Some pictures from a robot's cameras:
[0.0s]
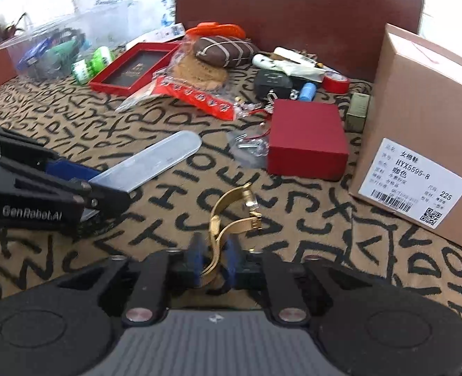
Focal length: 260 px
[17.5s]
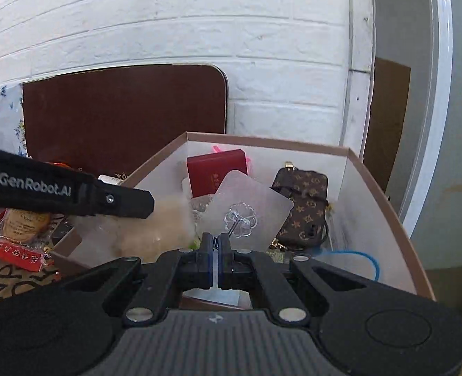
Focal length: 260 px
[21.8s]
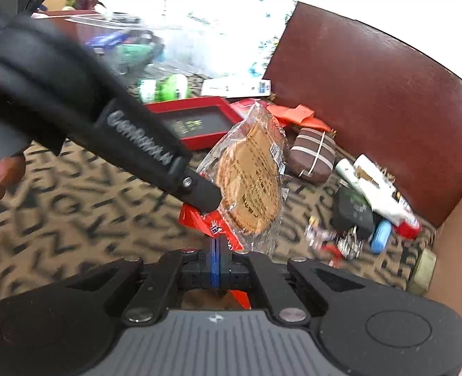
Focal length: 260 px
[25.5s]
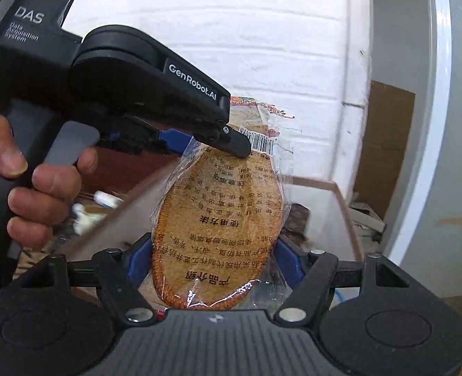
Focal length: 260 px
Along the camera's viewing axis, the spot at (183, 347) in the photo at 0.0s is 4.7 centimeters out.
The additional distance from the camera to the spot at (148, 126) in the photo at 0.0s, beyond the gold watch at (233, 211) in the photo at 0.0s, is 8.2 centimeters.
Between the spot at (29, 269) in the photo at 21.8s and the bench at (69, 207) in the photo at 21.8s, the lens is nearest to the spot at (29, 269) in the photo at 21.8s.
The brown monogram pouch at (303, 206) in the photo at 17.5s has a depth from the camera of 28.6 centimeters.
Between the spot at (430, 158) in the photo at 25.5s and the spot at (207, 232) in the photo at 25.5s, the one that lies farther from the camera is the spot at (430, 158) in the photo at 25.5s.
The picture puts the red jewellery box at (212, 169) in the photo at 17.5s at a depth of 35.1 centimeters.
